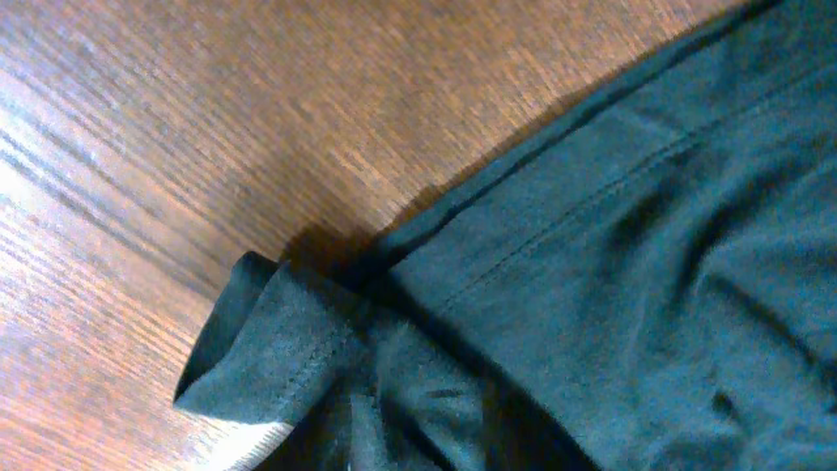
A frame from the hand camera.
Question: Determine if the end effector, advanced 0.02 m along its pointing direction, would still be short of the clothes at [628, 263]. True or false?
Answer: true

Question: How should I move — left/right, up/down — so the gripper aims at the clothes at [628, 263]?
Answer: Roughly 0.068 m right and 0.004 m up.

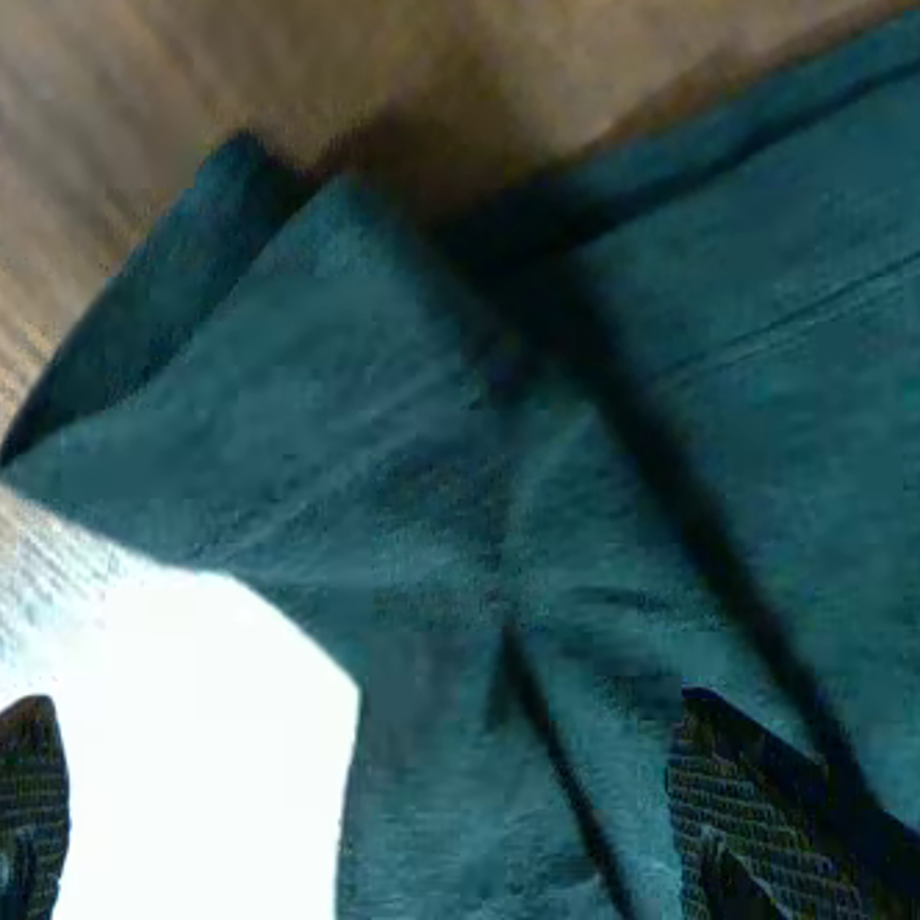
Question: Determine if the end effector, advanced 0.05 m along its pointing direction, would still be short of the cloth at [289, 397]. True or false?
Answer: false

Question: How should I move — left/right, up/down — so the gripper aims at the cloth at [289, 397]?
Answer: Roughly 0.009 m left and 0.030 m up.

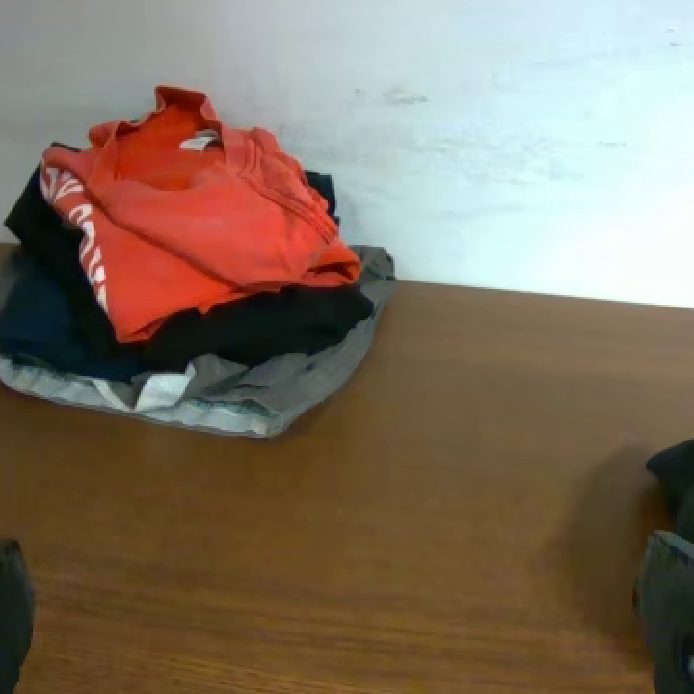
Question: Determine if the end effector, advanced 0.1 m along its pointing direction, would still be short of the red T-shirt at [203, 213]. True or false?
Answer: true

